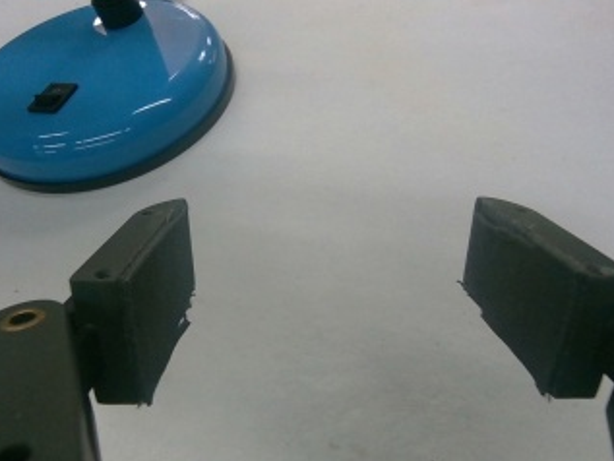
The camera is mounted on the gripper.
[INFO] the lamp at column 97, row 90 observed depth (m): 0.199
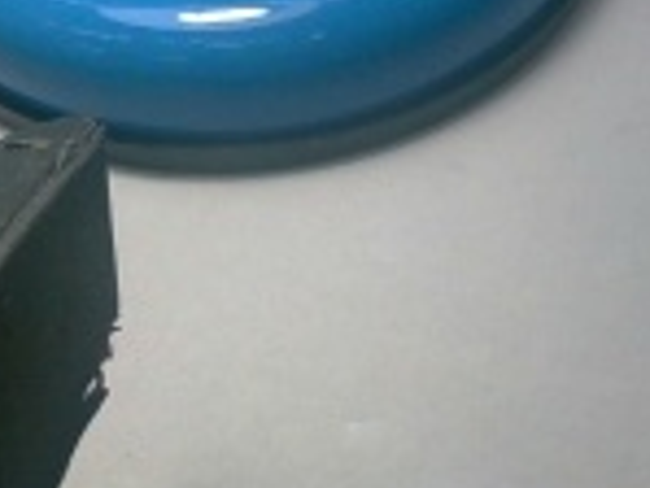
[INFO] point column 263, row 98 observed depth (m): 0.145
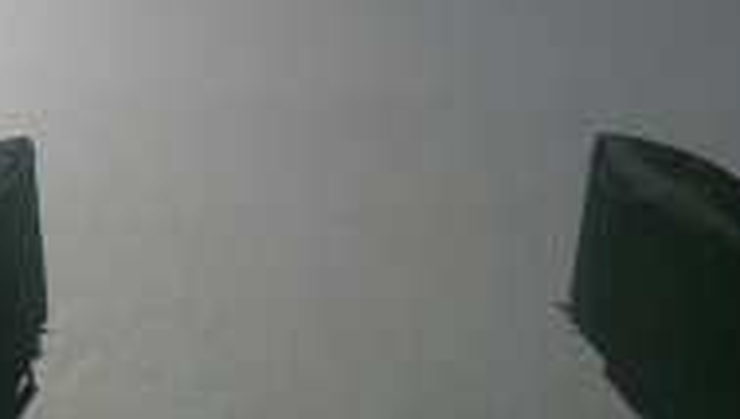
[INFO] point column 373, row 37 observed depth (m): 0.171
